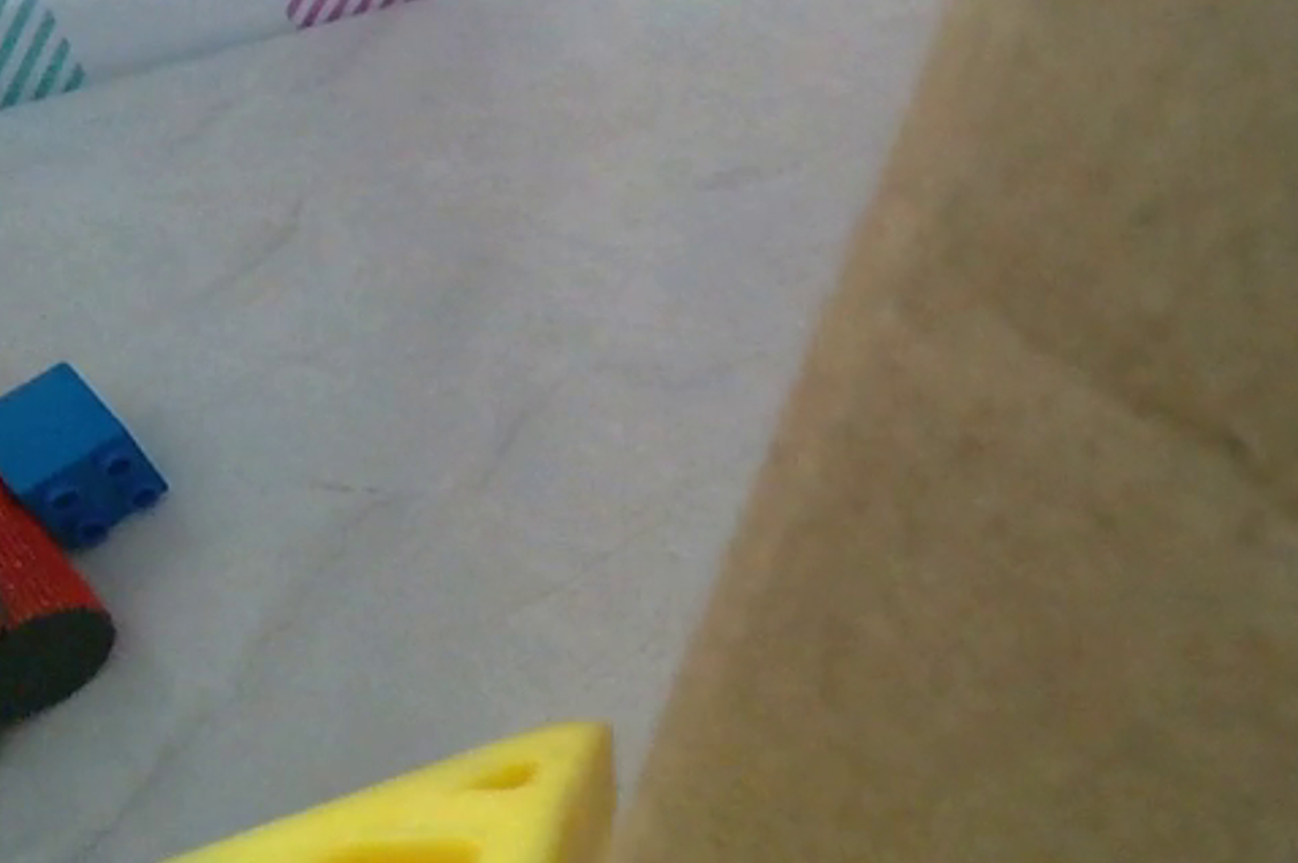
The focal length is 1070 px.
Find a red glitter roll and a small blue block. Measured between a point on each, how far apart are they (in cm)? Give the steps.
Red glitter roll: at (14, 630), depth ≈ 26.2 cm
Small blue block: at (52, 440), depth ≈ 30.4 cm
Offset across the image ≈ 4.9 cm
Depth offset = 30.4 - 26.2 = 4.2 cm
Straight-line distance = √(offset across the image² + depth offset²) = √(4.9² + 4.2²) = 6.5 cm
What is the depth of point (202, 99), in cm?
45.3
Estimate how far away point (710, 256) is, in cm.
40.2
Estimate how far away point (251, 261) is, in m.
0.394
